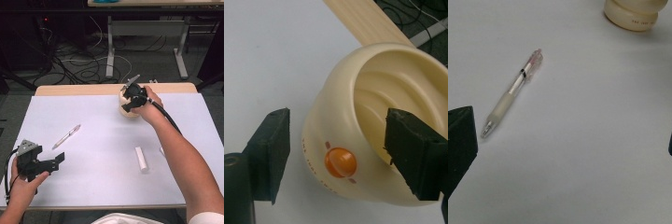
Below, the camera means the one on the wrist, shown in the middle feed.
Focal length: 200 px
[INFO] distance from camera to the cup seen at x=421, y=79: 158 mm.
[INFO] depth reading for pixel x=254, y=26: 218 mm.
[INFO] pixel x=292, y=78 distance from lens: 210 mm.
